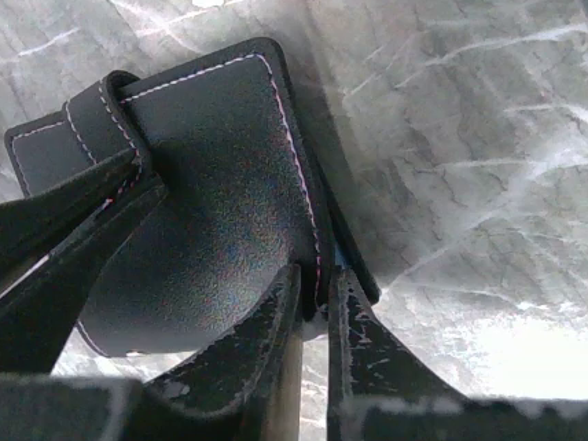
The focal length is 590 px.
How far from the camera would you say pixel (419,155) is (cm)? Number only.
13.4
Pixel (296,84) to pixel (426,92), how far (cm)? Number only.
3.3
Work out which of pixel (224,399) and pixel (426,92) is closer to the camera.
pixel (224,399)
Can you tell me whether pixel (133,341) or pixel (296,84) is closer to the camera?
pixel (296,84)
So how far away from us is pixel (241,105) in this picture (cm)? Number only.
14.3
